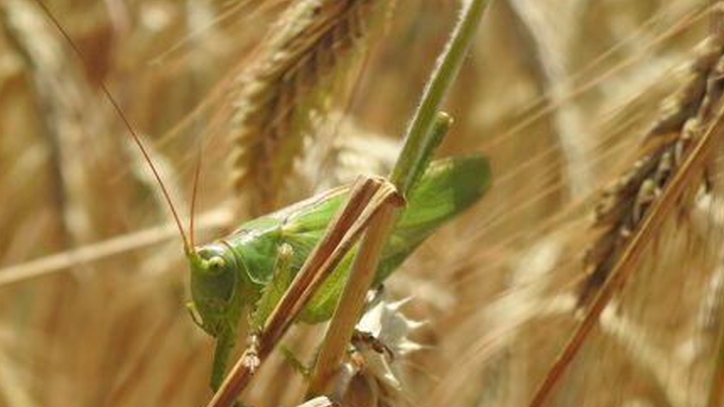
The z-distance from the camera to the green grasshopper at [291, 242] is 9.7 in.
Relative to the camera, pixel [343, 392] sits at a depth of 8.8 in.
Pixel [626, 189] is at a depth of 9.6 in.
Pixel [274, 242] sits 9.7 in from the camera.
Pixel [262, 173] sits 11.0 in from the camera.
